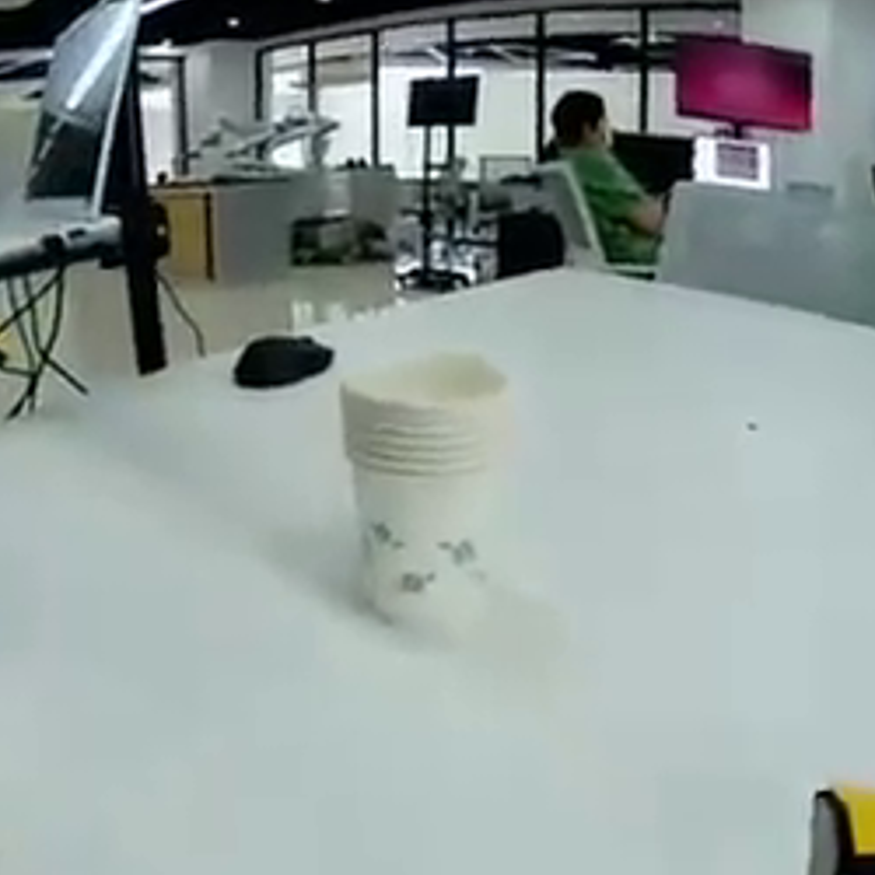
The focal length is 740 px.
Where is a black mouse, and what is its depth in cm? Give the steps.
Location: (278, 362)
Edges: (239, 362), (330, 362)
Size in the image = 330 − 239 = 91 px
Physical size ≈ 8.6 cm
Depth = focal length × physical size ÷ size in the image = 740 × 8.6 ÷ 91 = 69.9 cm
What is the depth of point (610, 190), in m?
2.115
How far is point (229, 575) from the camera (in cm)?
37.5
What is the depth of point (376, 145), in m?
5.275
